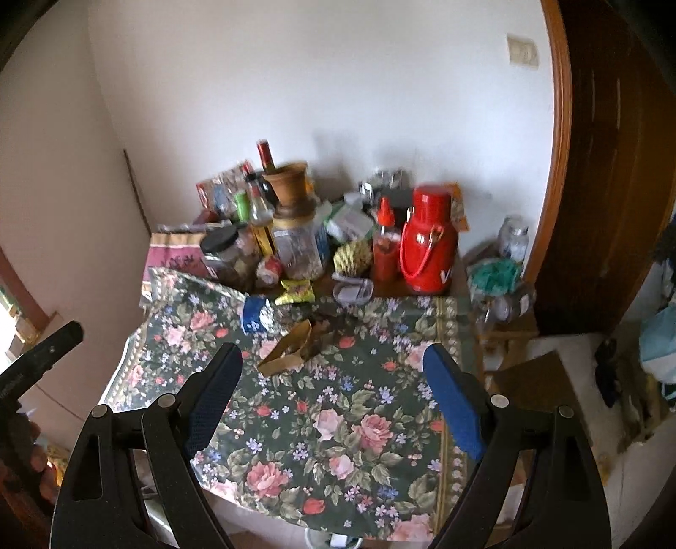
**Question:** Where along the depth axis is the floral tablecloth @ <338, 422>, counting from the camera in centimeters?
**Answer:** Roughly 33.0 centimetres from the viewpoint.

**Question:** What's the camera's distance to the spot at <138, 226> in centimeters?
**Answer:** About 90.6 centimetres.

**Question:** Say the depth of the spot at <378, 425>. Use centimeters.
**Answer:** I'd say 31.5 centimetres.

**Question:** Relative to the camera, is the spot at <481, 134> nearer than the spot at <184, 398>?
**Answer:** Nope.

